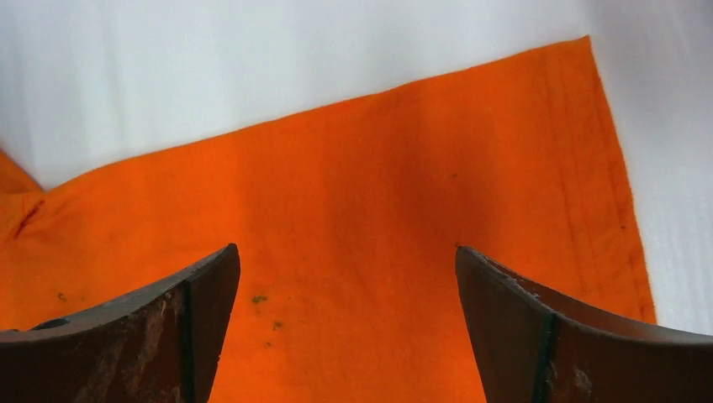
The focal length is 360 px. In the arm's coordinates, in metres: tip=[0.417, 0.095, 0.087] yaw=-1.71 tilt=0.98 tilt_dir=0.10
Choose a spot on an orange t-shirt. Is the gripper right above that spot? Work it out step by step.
Orange t-shirt: pixel (467, 159)
Going straight down, the gripper lands at: (385, 247)
Error right in the picture ≈ 0.046 m
Error up in the picture ≈ 0.049 m
Picture right, in the arm's axes = (cos(yaw), sin(yaw)) = (cos(-1.71), sin(-1.71)) = (-0.139, -0.990)
Picture up, in the arm's axes = (-sin(yaw), cos(yaw)) = (0.990, -0.139)
Move = error right × picture right + error up × picture up = 0.046 × (-0.139, -0.990) + 0.049 × (0.990, -0.139) = (0.042, -0.052) m
Goal = tip + move = (0.417, 0.095) + (0.042, -0.052) = (0.459, 0.043) m
Distance to move = √(0.042² + (-0.052)²) = 0.067 m
Lined up (within 0.02 m)? 0.067 ≥ 0.02, so no
